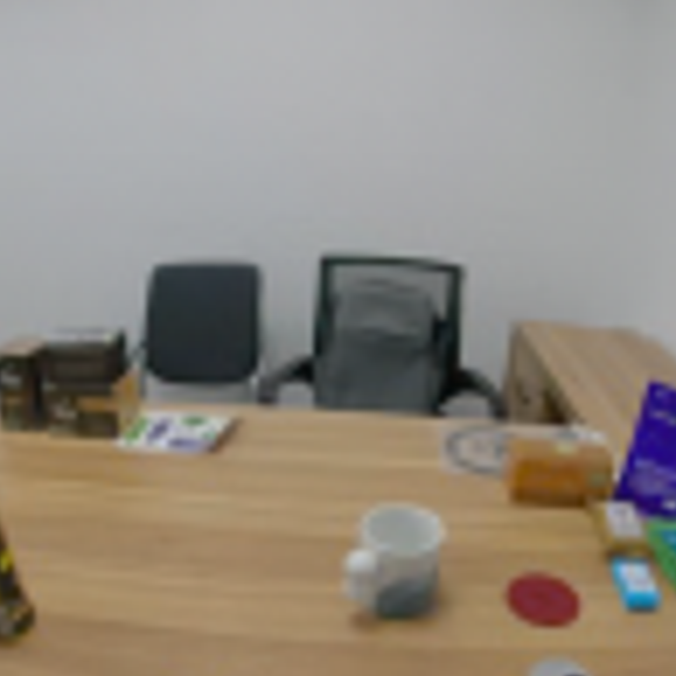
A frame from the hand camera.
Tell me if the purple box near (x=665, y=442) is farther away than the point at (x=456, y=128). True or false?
False
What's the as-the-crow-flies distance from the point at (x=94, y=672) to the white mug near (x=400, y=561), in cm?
About 33.5 centimetres
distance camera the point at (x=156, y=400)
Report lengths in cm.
About 219.1 centimetres
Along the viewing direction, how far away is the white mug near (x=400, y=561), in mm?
About 577 millimetres
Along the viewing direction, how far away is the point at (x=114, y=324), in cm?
About 216.6 centimetres
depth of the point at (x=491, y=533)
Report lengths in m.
About 0.759 metres
